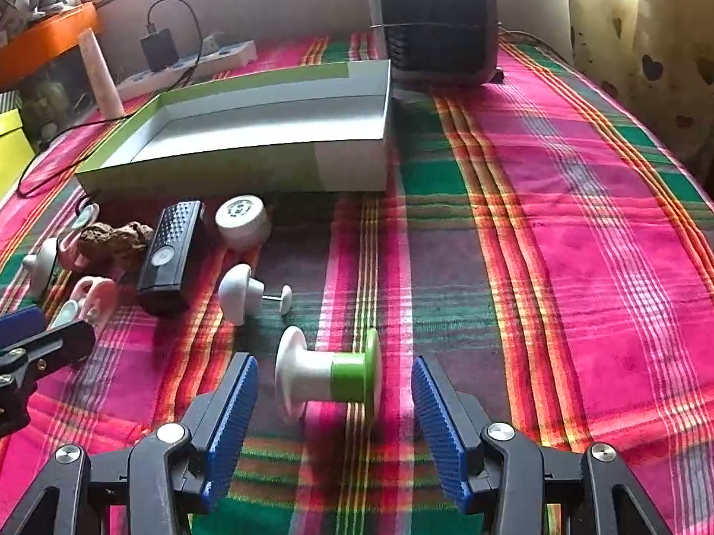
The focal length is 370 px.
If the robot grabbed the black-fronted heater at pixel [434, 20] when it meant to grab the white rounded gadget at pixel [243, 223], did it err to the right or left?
right
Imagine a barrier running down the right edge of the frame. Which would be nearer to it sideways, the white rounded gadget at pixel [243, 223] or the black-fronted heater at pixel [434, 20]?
the black-fronted heater
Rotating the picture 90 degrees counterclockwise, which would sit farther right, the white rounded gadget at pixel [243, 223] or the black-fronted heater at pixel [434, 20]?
the white rounded gadget
